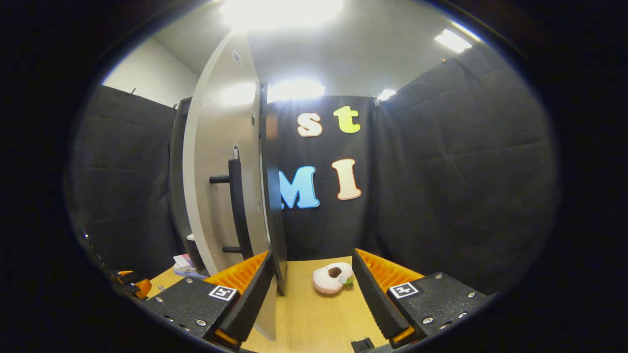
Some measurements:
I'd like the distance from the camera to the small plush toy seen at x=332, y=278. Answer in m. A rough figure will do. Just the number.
0.54
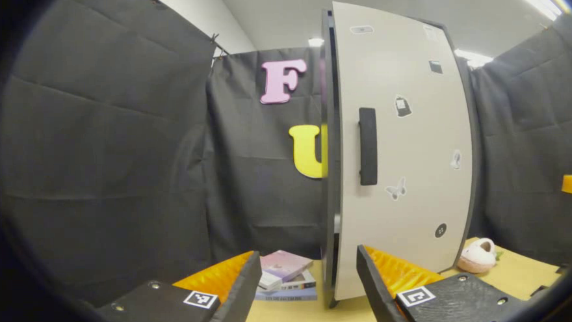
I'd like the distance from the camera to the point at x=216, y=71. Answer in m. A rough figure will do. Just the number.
1.21
